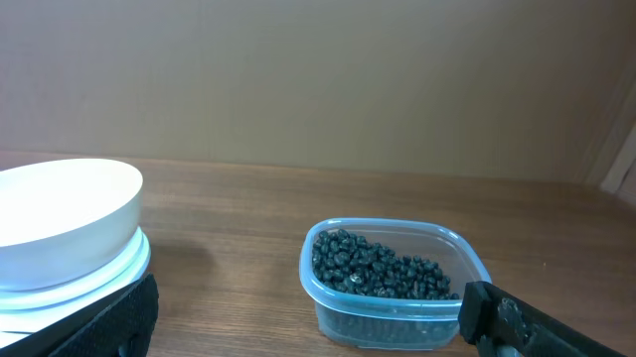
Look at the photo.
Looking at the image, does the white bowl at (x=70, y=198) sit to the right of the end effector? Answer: No
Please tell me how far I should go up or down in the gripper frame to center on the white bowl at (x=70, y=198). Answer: Down: 4.1 in
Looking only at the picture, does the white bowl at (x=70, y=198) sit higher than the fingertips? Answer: Yes
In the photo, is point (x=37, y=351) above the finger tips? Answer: No
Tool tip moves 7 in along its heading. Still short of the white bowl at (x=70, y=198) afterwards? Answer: Yes
